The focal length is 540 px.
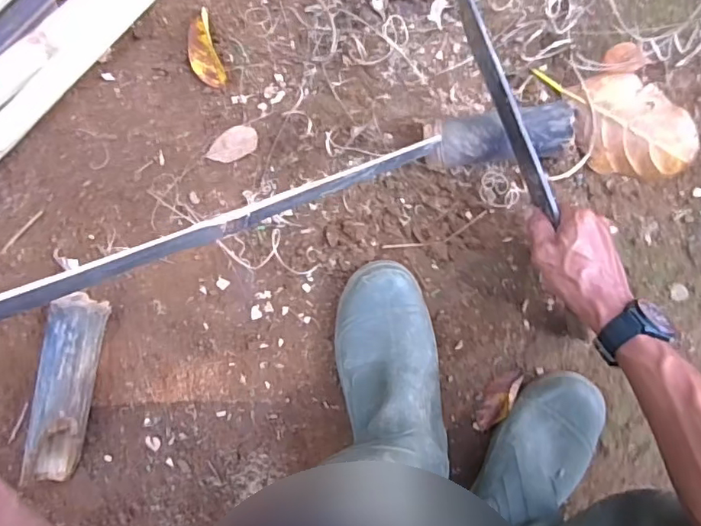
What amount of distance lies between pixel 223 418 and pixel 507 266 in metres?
0.362

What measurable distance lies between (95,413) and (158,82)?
0.380 metres

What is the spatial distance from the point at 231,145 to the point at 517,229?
12.41 inches

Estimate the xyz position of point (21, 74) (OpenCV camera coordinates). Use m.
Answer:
(-0.342, -0.195, 0.567)

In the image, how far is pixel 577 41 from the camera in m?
0.540

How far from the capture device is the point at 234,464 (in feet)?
2.019

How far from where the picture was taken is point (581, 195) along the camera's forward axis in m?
0.559

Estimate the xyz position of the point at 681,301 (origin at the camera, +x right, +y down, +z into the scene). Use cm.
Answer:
(34.1, 4.0, 55.5)

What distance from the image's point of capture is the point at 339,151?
0.558 m

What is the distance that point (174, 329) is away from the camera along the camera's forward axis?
0.596 metres

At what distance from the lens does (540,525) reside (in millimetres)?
468

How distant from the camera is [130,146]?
0.593 metres

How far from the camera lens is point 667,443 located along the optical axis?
1.240 ft

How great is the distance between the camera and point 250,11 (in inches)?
22.77

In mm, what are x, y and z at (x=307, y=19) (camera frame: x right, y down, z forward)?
(-45, -251, 566)

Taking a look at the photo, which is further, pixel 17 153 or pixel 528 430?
pixel 17 153

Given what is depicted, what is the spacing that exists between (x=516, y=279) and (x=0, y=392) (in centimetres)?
59.7

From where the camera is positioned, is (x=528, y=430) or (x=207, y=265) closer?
(x=528, y=430)

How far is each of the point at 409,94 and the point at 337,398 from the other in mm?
337

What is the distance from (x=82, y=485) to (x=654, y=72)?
76.2 centimetres
